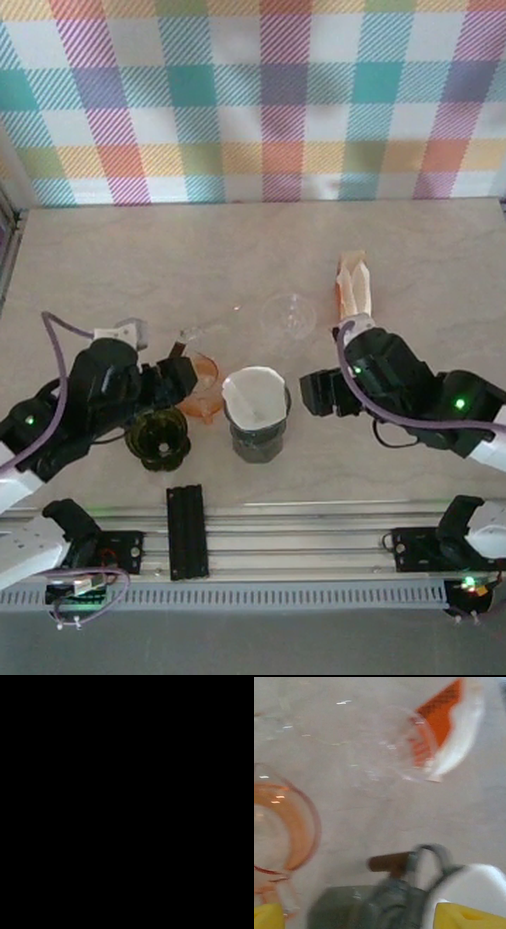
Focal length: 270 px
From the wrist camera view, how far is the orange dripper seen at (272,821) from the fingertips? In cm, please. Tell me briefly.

22.7 cm away.

